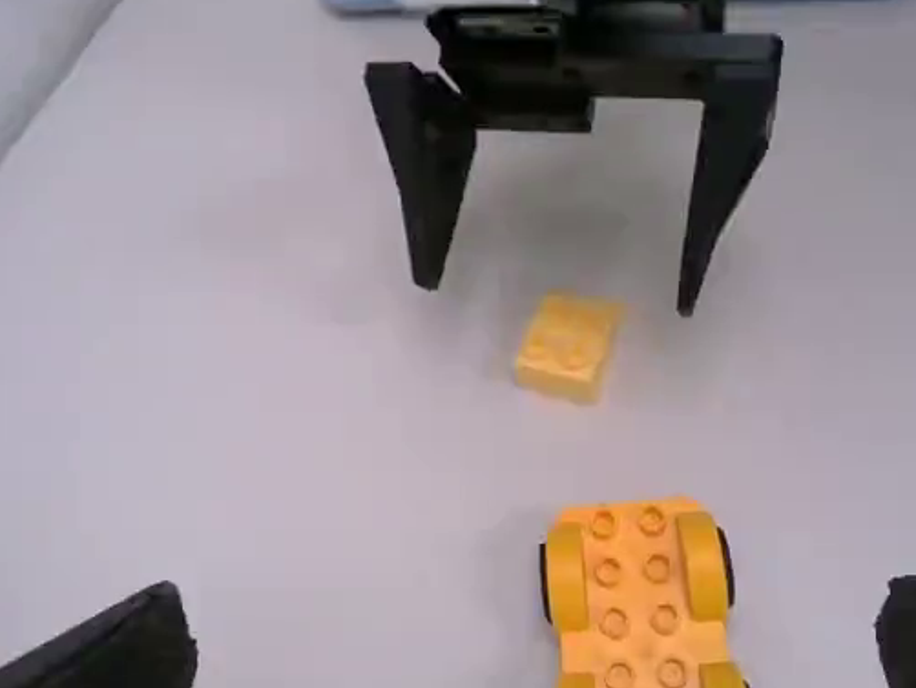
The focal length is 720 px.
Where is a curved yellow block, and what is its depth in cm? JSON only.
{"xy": [707, 577], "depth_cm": 21.7}
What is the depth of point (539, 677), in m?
0.238
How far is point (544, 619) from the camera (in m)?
0.249
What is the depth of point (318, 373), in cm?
31.5
